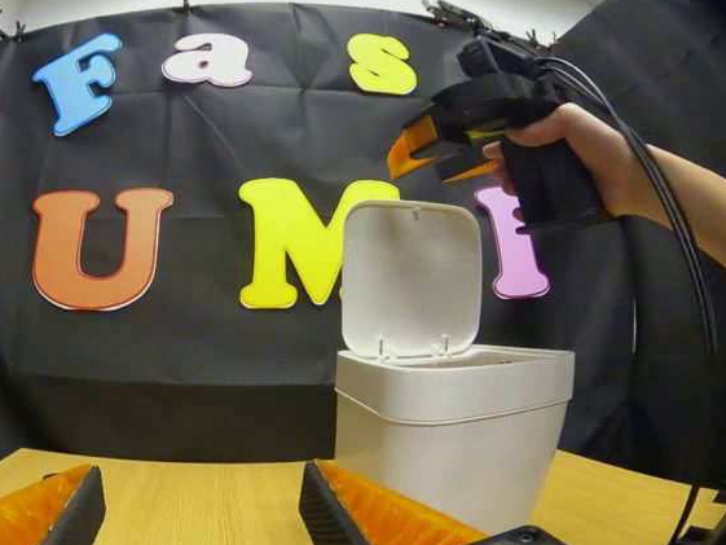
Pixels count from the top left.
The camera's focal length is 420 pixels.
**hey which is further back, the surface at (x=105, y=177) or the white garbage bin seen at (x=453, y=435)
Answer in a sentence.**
For the surface at (x=105, y=177) versus the white garbage bin seen at (x=453, y=435), the deeper object is the surface at (x=105, y=177).

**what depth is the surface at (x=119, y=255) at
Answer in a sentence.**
From the viewpoint of this photo, the surface at (x=119, y=255) is 27.6 inches away.

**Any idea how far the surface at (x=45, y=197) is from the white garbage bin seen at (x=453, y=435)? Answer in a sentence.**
The segment joining the surface at (x=45, y=197) and the white garbage bin seen at (x=453, y=435) has a length of 34.3 inches.

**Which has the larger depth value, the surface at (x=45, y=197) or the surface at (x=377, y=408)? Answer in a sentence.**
Between the surface at (x=45, y=197) and the surface at (x=377, y=408), the one lying at greater depth is the surface at (x=45, y=197).

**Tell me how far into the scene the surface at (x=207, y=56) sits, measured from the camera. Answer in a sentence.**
From the lens, the surface at (x=207, y=56) is about 33.4 inches away.

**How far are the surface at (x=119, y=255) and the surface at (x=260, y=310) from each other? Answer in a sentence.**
Going straight from the surface at (x=119, y=255) to the surface at (x=260, y=310) covers 12.1 inches.

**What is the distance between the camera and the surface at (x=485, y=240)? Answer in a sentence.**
The surface at (x=485, y=240) has a depth from the camera of 36.0 inches.

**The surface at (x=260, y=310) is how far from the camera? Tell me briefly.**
The depth at the surface at (x=260, y=310) is 30.3 inches.

